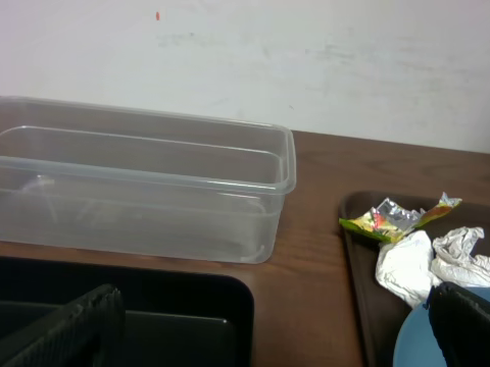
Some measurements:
Gripper-to-plate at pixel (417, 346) alignment offset, please. Answer in a sentence.
=> The lateral and vertical move bringing the gripper in line with the plate is 0.100 metres to the right and 0.130 metres down.
What's the distance to the plate from the camera position? Answer in a sentence.
=> The estimated depth of the plate from the camera is 0.229 metres.
